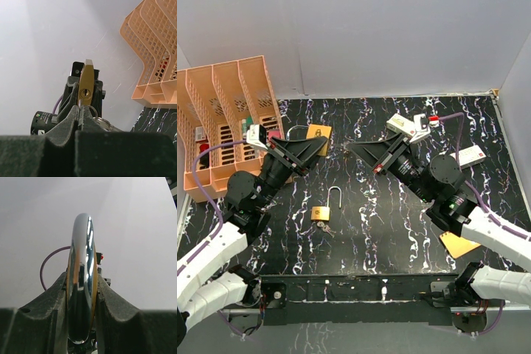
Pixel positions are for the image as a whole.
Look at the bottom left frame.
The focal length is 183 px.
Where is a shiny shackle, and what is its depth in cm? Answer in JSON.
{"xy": [82, 249], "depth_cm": 10.5}
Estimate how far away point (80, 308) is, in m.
0.096
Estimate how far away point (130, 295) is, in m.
0.818
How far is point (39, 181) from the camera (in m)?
0.770
